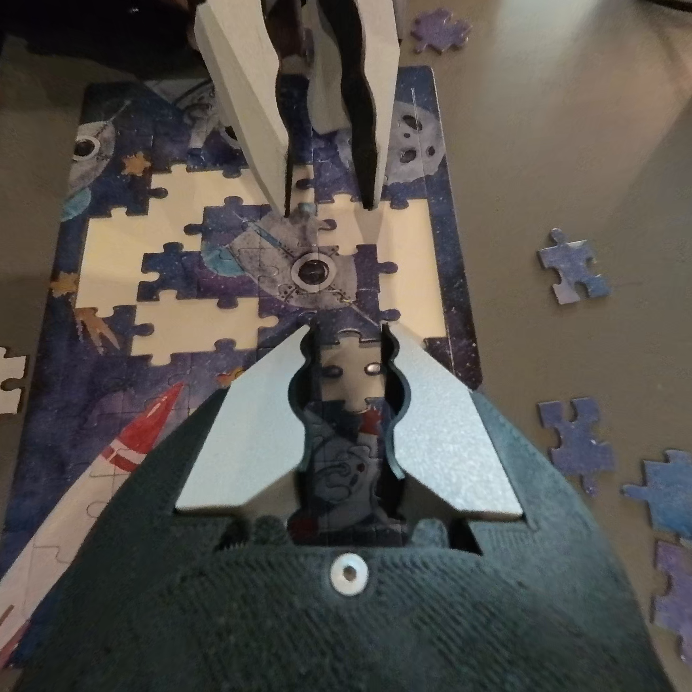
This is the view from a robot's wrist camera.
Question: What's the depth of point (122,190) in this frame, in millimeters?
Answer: 184 millimeters.

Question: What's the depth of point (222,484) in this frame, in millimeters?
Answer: 67 millimeters.

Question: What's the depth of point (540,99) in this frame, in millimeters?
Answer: 196 millimeters.

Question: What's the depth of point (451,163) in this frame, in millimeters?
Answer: 184 millimeters.

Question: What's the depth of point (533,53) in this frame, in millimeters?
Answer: 206 millimeters.

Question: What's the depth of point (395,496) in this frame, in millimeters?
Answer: 75 millimeters.

